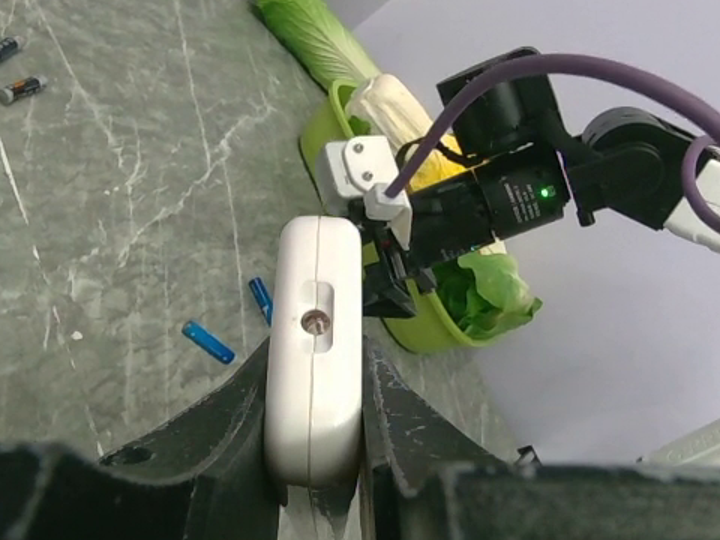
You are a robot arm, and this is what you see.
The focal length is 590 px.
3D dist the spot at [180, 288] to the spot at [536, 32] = 0.654 meters
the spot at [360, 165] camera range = 0.350 meters
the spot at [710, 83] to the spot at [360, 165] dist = 0.605 meters
